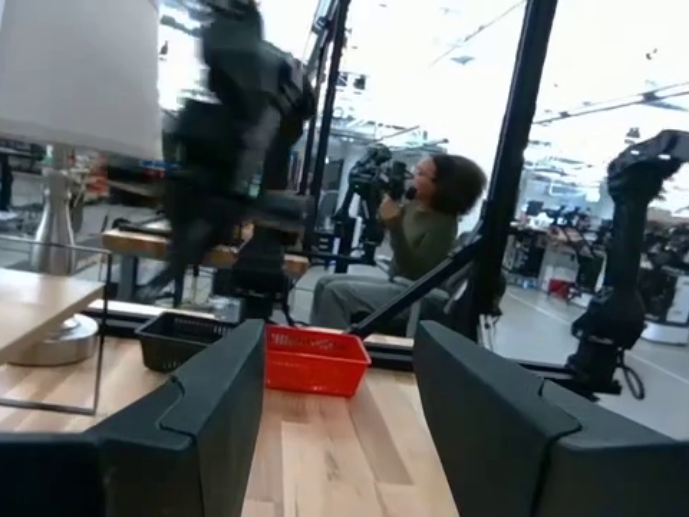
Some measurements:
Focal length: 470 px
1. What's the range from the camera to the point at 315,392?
about 25.2 inches
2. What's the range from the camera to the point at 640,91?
about 174.4 inches
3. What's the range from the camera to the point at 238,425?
about 3.0 inches
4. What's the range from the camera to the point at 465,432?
about 3.2 inches
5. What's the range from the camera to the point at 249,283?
about 28.7 inches
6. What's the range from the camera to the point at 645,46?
about 167.6 inches
